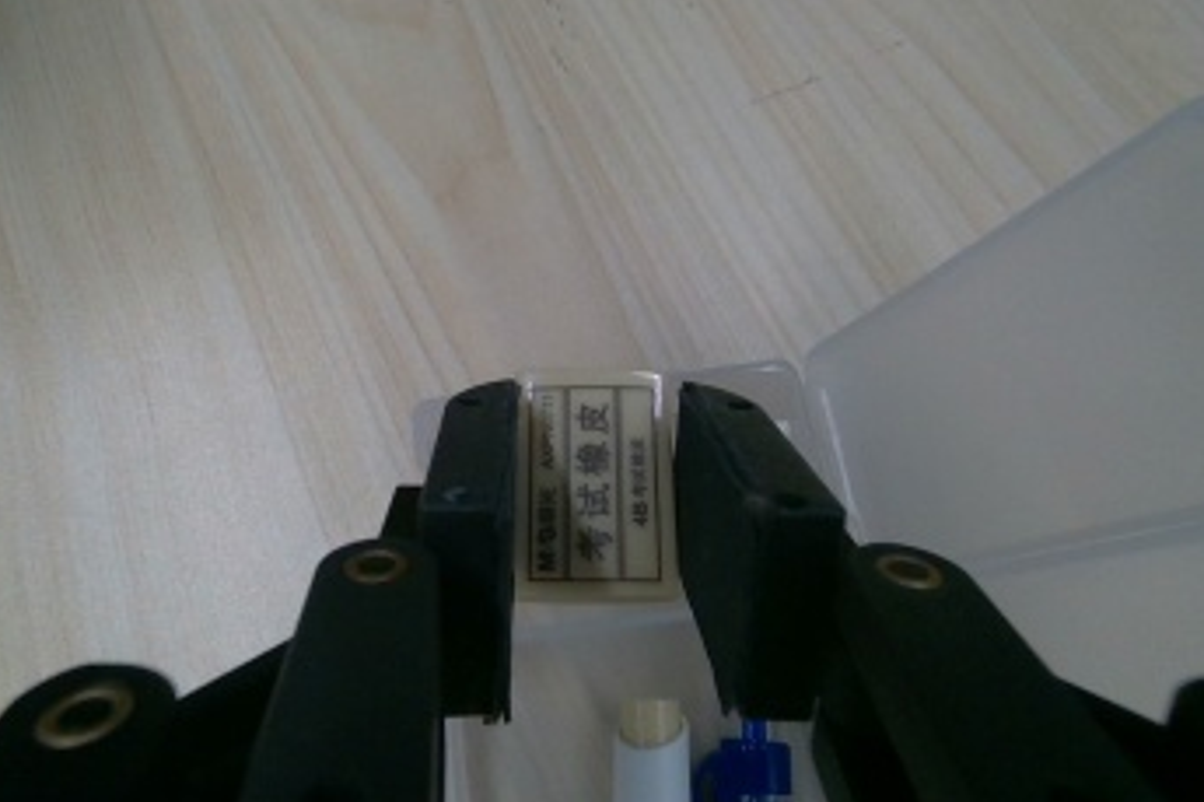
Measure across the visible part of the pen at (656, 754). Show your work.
Actual size ≈ 1.2 cm
Edge pixels: (614, 754), (687, 754)
Size in the image = 687 − 614 = 73 px
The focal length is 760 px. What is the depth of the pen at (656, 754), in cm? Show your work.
Distance from the camera = focal length × actual size / size in the image = 760 × 1.2 / 73 = 12.5 cm
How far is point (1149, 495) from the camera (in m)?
0.09
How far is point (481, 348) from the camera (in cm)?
16.3
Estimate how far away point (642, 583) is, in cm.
9.4
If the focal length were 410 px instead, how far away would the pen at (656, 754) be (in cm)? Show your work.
Distance from the camera = focal length × actual size / size in the image = 410 × 1.2 / 73 = 6.7 cm
